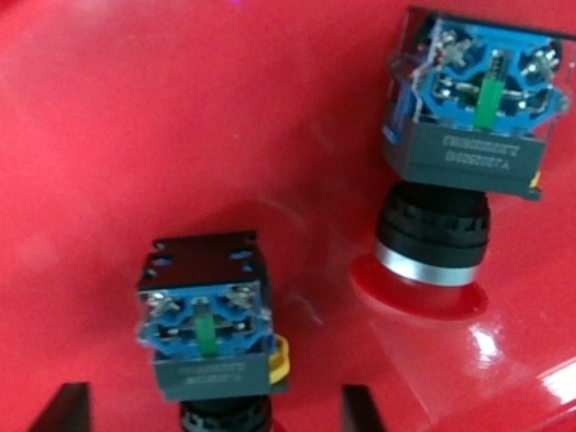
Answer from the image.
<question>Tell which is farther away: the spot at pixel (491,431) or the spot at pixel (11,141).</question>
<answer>spot at pixel (491,431)</answer>
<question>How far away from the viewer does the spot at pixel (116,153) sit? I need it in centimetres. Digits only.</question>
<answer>16.2</answer>
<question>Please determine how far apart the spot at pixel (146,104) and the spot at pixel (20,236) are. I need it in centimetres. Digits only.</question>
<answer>5.8</answer>
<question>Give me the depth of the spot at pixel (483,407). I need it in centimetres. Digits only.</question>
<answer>21.4</answer>
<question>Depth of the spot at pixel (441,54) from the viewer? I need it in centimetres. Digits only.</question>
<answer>13.1</answer>
